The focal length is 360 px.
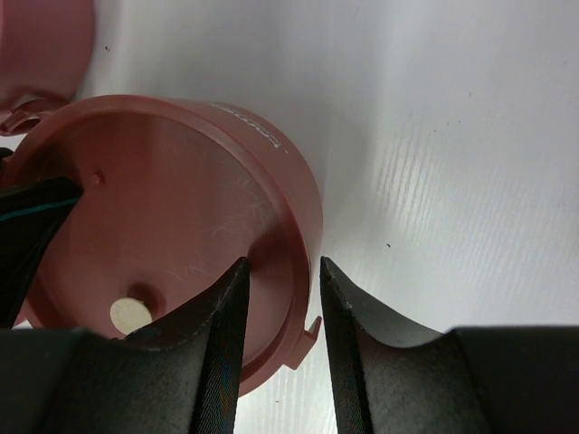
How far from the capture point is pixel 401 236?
22.8 centimetres

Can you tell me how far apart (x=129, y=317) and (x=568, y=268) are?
0.824 feet

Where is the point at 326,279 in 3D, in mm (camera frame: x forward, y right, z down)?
(127, 14, 22)

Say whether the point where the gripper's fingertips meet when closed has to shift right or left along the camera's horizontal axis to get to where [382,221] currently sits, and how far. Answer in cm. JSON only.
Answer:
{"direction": "right", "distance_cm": 6.3}

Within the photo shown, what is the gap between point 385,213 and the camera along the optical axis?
0.226 metres

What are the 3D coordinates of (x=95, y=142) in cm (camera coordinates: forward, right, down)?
(14.8, -8.1, -3.2)

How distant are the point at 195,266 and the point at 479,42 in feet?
0.618

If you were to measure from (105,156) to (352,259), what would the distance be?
0.160 metres

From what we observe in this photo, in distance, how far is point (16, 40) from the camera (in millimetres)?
179

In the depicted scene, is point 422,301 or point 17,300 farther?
point 422,301

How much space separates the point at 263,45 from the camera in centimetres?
21.0

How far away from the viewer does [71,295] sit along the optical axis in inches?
6.86

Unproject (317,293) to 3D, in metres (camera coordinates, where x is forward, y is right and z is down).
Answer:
(0.250, 0.021, 0.053)

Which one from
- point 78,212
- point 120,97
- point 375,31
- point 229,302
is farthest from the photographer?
point 375,31

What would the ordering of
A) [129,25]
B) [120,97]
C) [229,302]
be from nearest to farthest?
[229,302]
[120,97]
[129,25]

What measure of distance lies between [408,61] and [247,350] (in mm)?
177

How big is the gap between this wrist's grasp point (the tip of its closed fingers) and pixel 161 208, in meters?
0.059

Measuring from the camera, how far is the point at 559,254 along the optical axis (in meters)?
0.213

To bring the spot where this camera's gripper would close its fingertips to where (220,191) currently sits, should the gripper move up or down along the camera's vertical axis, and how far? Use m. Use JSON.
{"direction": "up", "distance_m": 0.032}

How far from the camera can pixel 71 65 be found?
0.717 feet

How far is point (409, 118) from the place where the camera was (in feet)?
0.678

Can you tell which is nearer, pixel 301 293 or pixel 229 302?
pixel 229 302

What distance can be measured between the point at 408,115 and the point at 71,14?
205 millimetres

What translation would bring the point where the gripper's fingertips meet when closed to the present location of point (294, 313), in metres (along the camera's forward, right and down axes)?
(0.001, 0.005, 0.020)

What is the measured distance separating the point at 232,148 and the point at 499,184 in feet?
0.541

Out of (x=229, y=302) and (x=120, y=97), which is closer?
(x=229, y=302)

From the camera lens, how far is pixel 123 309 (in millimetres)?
163
